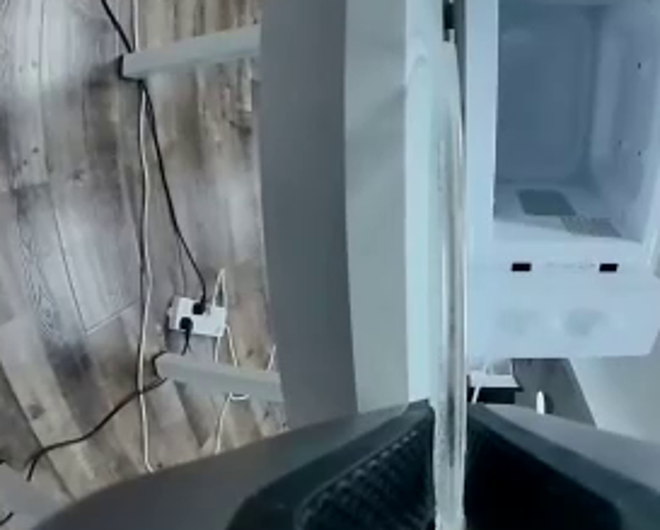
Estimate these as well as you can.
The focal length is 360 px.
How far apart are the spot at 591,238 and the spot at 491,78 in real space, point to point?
approx 8.2 inches
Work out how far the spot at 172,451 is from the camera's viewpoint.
Somewhere near 38.8 inches.
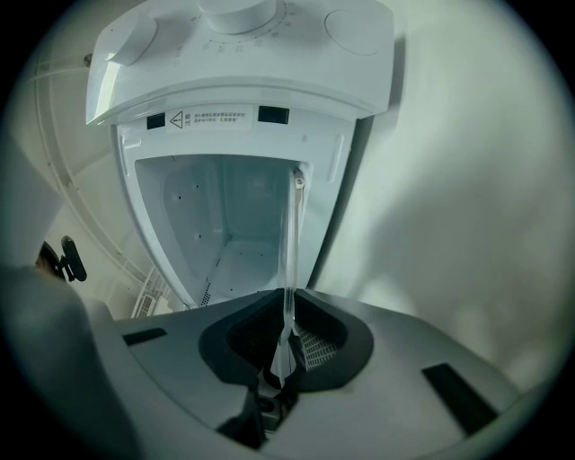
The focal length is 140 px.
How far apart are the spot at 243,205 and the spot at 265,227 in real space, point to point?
approx 3.9 inches
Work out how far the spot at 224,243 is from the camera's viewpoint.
Somewhere near 15.4 inches.
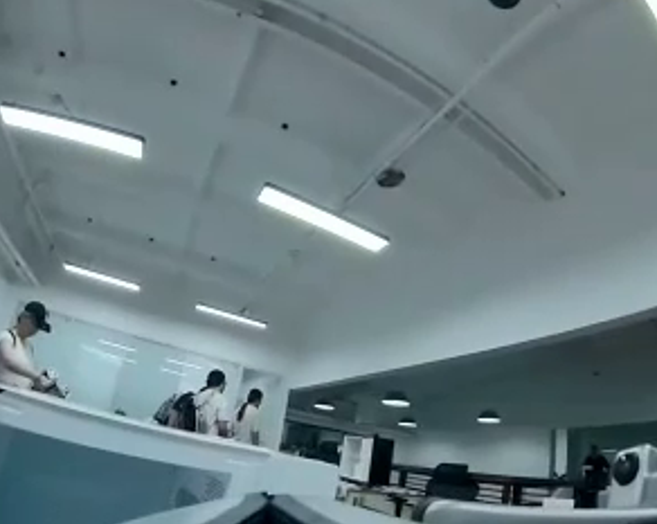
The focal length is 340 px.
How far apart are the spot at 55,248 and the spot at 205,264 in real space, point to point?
approx 114.7 inches
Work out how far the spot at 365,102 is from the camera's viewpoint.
Somewhere near 111.4 inches.
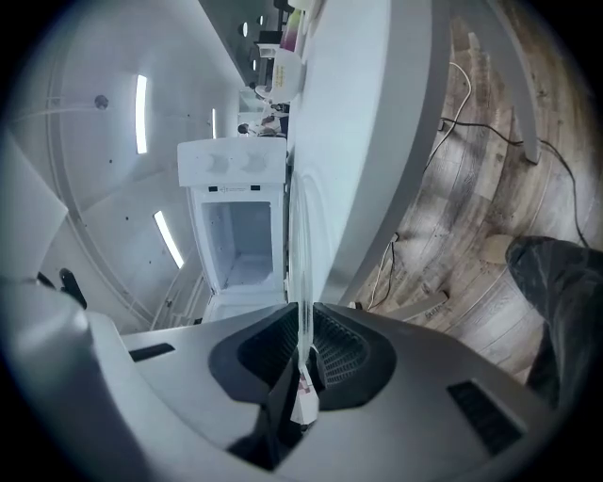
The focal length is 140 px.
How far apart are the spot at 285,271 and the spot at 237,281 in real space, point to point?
approx 7.1 inches
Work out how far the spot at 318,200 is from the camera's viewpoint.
Somewhere near 4.7 inches.
